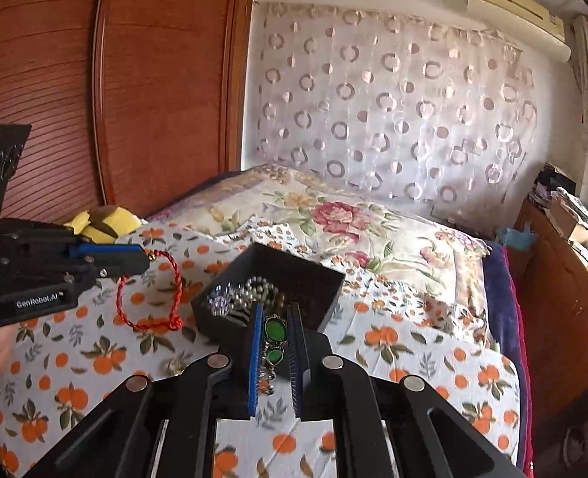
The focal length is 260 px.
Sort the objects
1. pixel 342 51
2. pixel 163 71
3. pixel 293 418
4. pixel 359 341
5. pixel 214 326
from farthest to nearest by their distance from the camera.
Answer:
pixel 342 51, pixel 163 71, pixel 359 341, pixel 214 326, pixel 293 418

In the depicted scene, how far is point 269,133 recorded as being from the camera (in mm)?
2179

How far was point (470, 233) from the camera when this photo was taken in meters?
1.71

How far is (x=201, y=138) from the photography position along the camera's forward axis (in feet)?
3.80

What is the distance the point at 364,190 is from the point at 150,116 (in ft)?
5.47

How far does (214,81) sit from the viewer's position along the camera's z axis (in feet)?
3.52

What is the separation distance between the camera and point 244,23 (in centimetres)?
163.9

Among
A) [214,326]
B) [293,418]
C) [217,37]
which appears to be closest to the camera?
[293,418]

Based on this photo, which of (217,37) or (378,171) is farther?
(378,171)

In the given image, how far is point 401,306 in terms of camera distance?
2.334 ft

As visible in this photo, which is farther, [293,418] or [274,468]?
[293,418]

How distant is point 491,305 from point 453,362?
731mm

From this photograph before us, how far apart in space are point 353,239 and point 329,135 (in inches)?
49.88

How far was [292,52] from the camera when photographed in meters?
1.75

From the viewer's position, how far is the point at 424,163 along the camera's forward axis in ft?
5.78

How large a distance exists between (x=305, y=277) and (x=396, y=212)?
1.09 m

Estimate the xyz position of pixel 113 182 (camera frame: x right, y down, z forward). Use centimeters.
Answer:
(-65.4, -21.4, 78.6)

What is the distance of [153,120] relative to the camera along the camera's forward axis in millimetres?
858

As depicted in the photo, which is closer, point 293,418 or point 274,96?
point 293,418

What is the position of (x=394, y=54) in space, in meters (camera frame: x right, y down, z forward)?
(0.753, -1.333, 1.466)

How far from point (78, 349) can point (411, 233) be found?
47.21 inches

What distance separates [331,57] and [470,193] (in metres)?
1.46

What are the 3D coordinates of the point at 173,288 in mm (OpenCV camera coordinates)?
(-163, 67, 327)
